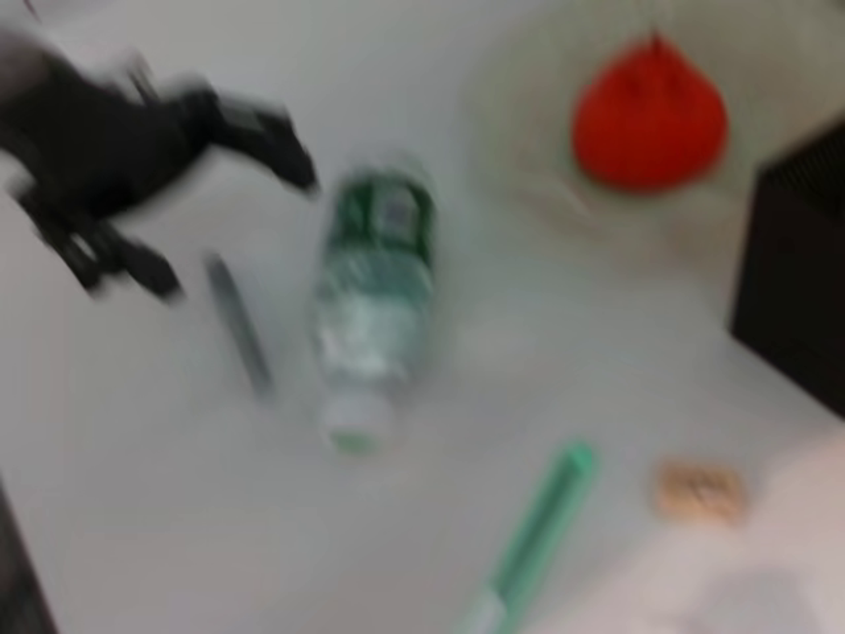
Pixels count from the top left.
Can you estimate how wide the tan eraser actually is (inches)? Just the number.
0.9
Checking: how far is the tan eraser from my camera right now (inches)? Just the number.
12.9
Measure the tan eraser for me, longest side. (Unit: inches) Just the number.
1.4
